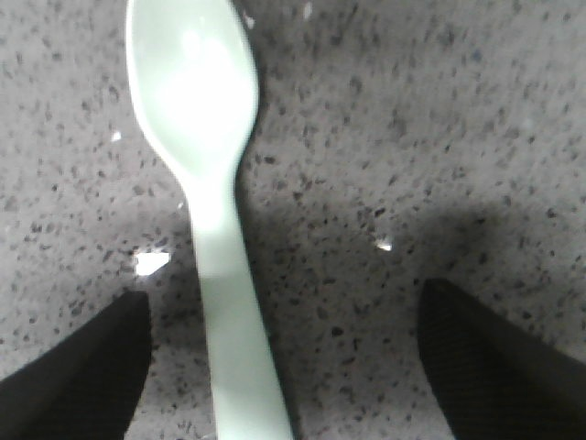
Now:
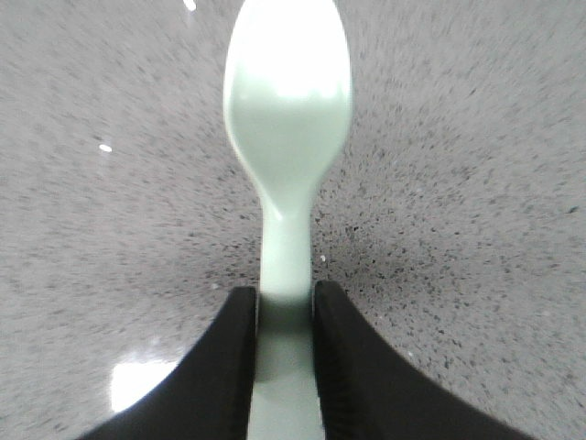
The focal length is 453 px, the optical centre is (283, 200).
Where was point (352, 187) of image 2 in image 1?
[377, 120]
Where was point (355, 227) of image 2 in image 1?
[380, 208]
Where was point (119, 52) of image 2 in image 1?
out of view
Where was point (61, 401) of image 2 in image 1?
out of view
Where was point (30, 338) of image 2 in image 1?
out of view
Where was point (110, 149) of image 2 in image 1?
out of view
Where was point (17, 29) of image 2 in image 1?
out of view
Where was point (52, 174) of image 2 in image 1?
out of view
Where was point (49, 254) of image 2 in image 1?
out of view
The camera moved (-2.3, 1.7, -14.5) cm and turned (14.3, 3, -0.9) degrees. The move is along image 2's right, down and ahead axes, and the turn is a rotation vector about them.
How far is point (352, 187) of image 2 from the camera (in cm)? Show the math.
Same point in image 1: (377, 120)
Lens distortion: small
With the camera's turn undone = (377, 120) rotated by (-14.3, -3, 0.9) degrees = (352, 235)
Parallax in y = 235 - 187 = 48 px
Pixels from centre = 235 - 200 = 35 px
Depth = (focal length × move down - pixels from centre × move ahead) / parallax = (453 × 1.7 - 35 × (-14.5)) / 48 = (770.1 - (-507.5)) / 48 = 1277.6 / 48 = 26.6 cm
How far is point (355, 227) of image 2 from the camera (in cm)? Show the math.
Same point in image 1: (380, 208)
Lens distortion: small
With the camera's turn undone = (380, 208) rotated by (-14.3, -3, 0.9) degrees = (357, 325)
Parallax in y = 325 - 227 = 98 px
Pixels from centre = 325 - 200 = 125 px
Depth = (focal length × move down - pixels from centre × move ahead) / parallax = (453 × 1.7 - 125 × (-14.5)) / 98 = (770.1 - (-1812.5)) / 98 = 2582.6 / 98 = 26.4 cm
